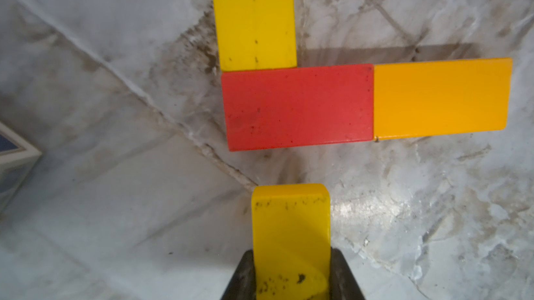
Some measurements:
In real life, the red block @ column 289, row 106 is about 0.060 m long.
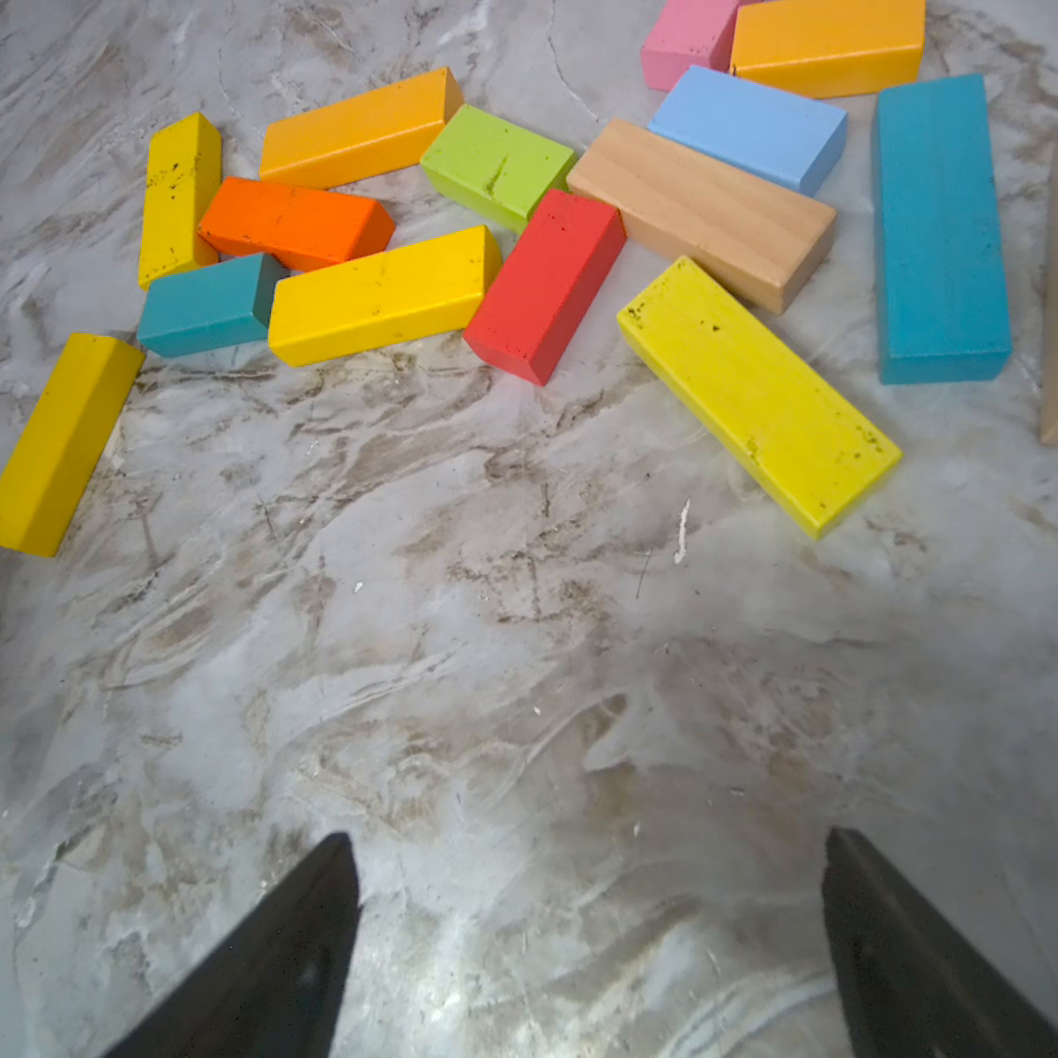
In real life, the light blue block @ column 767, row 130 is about 0.062 m long.
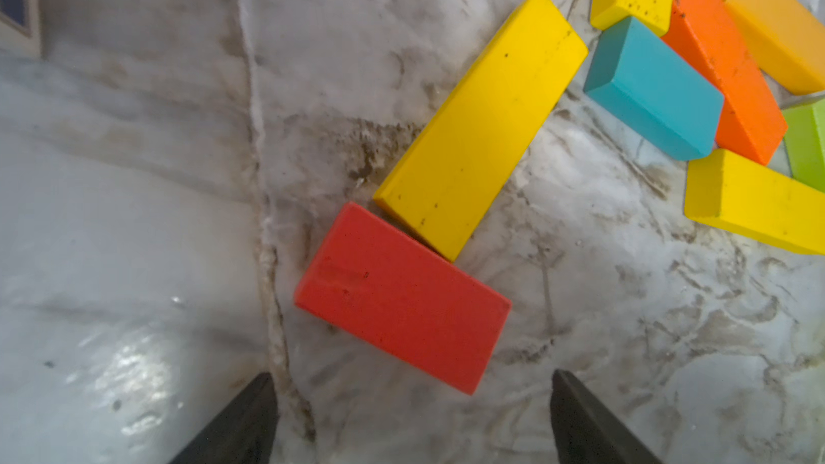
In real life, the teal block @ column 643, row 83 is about 0.064 m long.
